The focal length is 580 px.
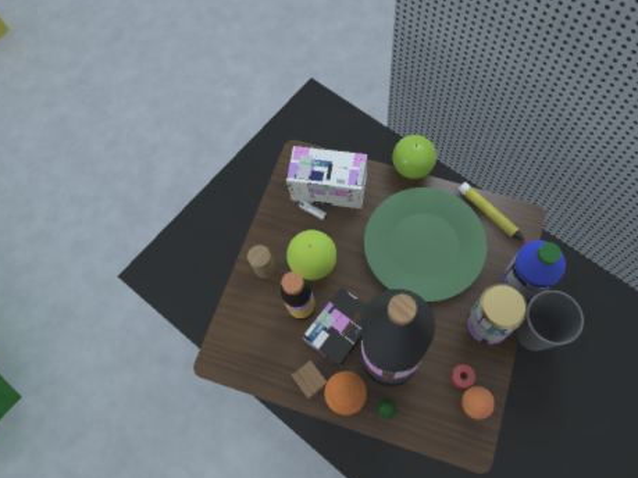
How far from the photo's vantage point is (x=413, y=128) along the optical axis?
159.1 cm

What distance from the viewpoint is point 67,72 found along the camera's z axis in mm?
2245

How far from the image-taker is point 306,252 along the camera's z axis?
898mm

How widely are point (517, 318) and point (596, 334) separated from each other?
0.644ft

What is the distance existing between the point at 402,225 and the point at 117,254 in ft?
4.17

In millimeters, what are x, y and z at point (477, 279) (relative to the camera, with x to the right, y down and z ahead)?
(260, 67, 938)

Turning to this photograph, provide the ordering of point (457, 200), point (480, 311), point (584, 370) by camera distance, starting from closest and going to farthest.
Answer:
1. point (480, 311)
2. point (584, 370)
3. point (457, 200)

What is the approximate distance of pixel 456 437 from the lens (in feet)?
2.80

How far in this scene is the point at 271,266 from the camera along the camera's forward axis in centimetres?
94.1

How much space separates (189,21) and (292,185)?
1619 millimetres

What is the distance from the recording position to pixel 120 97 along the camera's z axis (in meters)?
2.19

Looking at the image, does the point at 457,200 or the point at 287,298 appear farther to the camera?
the point at 457,200

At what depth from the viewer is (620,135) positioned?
1083 millimetres

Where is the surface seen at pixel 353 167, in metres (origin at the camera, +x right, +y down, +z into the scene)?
(0.058, -0.118, 0.943)

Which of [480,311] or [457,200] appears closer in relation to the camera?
[480,311]

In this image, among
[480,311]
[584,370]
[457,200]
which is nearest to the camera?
[480,311]

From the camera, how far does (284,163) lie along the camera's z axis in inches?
41.03

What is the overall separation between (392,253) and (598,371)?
1.193 ft

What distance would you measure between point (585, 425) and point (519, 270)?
0.25m

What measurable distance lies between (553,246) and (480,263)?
0.15 meters

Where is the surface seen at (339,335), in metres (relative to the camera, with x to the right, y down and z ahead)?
(0.033, 0.149, 0.890)

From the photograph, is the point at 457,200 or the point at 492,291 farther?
the point at 457,200

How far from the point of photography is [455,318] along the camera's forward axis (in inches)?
36.11
